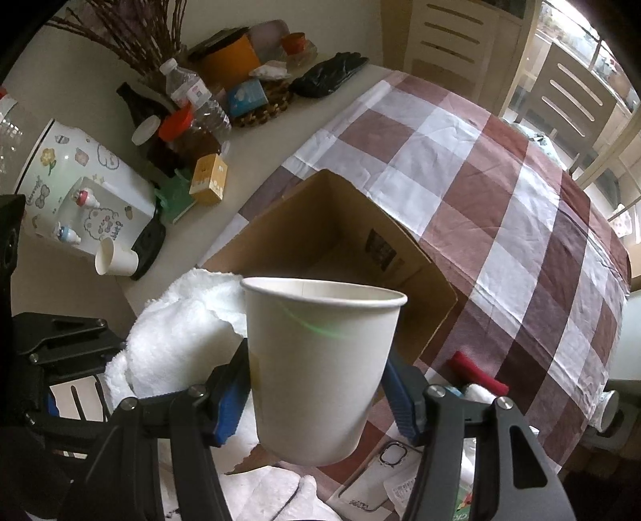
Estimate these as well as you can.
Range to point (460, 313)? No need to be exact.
28 cm.

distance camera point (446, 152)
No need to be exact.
33 cm.

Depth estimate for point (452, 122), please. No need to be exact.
34 cm.

